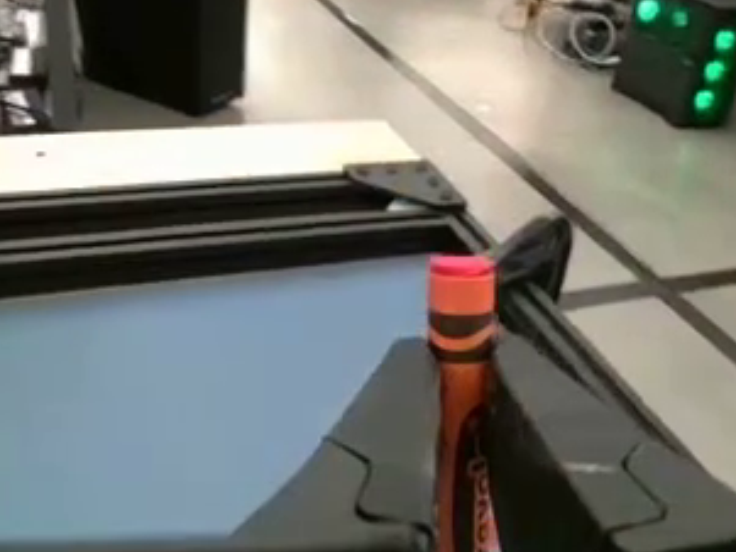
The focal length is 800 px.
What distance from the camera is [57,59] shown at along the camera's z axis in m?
2.358

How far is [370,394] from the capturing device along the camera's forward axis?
0.285 feet

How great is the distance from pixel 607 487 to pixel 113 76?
3.055 meters

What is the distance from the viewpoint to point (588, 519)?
2.46 inches

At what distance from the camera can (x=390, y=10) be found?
4173 millimetres

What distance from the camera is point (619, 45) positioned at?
11.852 feet

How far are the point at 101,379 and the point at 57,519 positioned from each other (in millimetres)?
76

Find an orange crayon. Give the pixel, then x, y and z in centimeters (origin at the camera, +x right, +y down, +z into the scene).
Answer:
(460, 343), at (1.2, 0.8, 10.0)

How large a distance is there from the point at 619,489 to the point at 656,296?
2126 millimetres

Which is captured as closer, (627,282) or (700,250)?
(627,282)

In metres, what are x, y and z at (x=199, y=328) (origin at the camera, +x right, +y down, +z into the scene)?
(-0.082, 0.025, 0.392)

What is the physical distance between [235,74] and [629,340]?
1751mm

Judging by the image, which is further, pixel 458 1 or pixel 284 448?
pixel 458 1

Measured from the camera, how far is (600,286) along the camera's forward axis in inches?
81.70

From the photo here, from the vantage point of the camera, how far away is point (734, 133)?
3.174 metres

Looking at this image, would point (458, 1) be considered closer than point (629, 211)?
No

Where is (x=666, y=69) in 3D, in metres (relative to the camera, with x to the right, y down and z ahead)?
(1.207, -0.837, 3.186)

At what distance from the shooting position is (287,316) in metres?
0.407
